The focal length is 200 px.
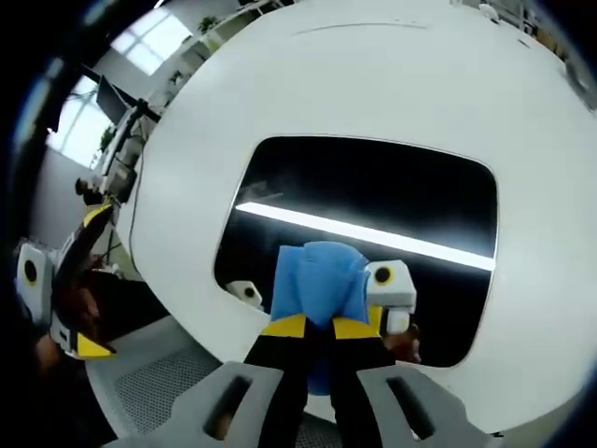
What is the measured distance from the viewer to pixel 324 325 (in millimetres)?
99

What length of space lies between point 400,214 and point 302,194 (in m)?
0.078

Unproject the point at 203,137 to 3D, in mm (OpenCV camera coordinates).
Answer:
(-169, -144, 257)

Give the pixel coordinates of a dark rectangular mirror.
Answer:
(372, 201)

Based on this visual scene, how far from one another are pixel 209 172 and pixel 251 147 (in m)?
0.069

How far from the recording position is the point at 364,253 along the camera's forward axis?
0.131 m

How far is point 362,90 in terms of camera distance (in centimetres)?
17.0

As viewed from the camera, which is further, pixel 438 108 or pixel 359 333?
pixel 438 108

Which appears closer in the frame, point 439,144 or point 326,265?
point 326,265

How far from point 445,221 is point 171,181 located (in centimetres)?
37.0

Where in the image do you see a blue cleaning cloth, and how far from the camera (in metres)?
(320, 285), 0.102 metres

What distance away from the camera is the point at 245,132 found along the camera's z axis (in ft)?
0.708

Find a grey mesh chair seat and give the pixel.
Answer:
(159,383)

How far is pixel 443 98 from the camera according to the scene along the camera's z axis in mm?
135

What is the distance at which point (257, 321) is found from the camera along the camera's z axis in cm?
15.1

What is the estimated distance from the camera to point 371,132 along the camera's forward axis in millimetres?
155

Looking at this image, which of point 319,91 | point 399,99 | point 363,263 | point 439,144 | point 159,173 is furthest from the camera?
point 159,173

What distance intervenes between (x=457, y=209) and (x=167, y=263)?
1.080 ft

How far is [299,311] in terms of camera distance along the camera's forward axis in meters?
0.107

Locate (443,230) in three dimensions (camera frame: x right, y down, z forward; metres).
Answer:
(0.092, 0.002, 0.113)
